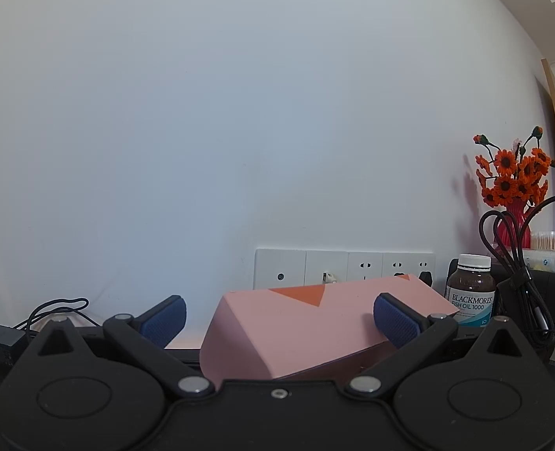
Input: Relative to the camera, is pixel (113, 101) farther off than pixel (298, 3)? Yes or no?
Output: no
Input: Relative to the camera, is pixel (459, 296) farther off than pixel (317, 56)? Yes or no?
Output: no
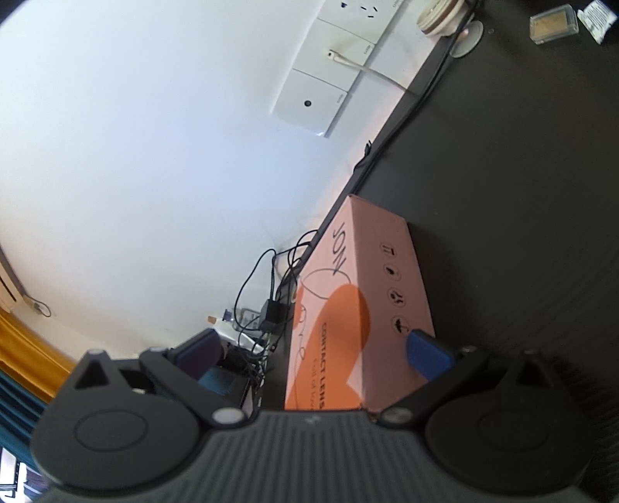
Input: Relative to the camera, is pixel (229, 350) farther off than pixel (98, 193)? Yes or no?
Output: yes
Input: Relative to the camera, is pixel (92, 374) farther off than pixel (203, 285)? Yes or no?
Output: no
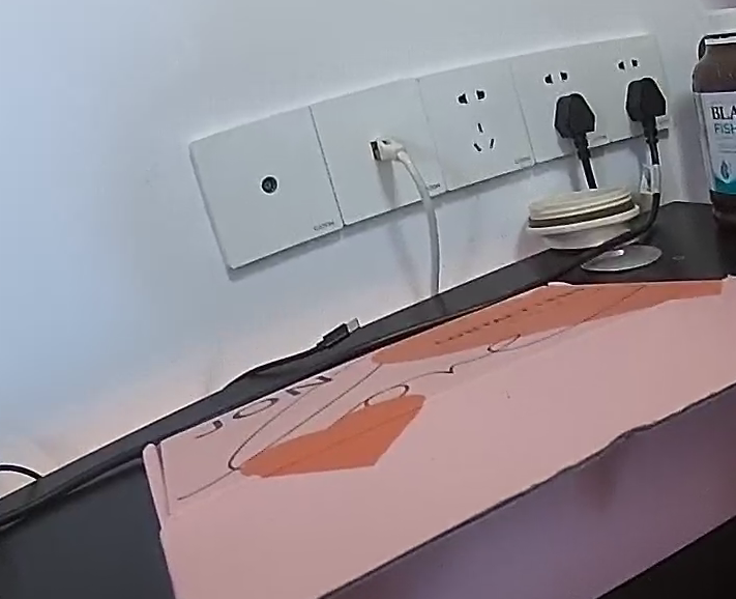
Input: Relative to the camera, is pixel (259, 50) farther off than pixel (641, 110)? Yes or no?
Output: no
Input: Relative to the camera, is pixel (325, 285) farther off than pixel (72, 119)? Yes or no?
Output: yes
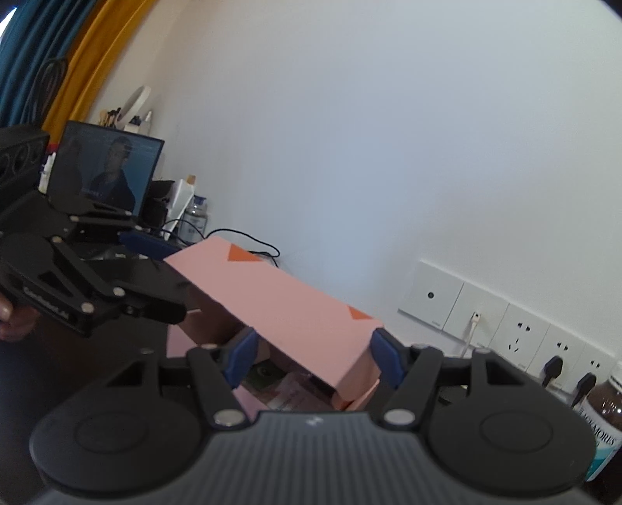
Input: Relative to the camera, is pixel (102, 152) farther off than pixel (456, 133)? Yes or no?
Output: yes
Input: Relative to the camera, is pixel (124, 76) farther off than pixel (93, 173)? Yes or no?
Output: yes
